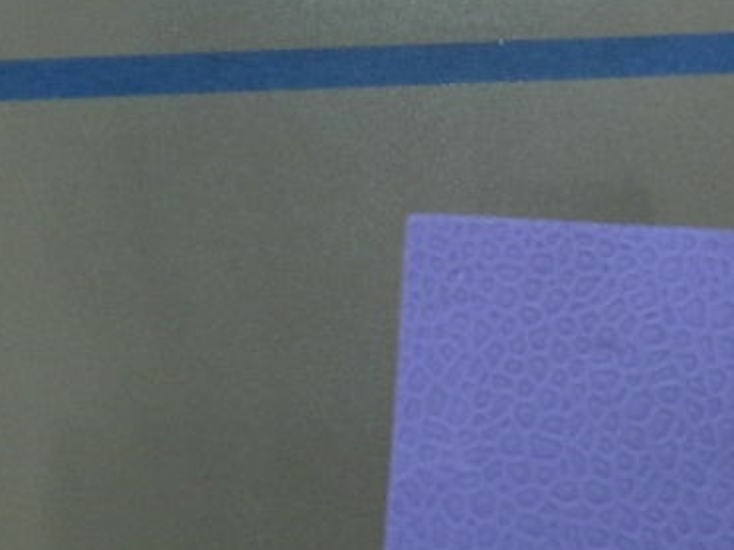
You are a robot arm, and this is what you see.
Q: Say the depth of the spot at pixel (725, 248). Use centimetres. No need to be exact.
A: 15
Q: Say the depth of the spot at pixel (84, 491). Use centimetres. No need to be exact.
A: 21
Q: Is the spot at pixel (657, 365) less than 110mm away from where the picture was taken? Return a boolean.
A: False
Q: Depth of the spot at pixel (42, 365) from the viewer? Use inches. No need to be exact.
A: 8
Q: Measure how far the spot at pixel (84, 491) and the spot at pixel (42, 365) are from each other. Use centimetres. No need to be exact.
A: 3
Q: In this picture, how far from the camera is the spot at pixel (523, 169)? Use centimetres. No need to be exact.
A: 21
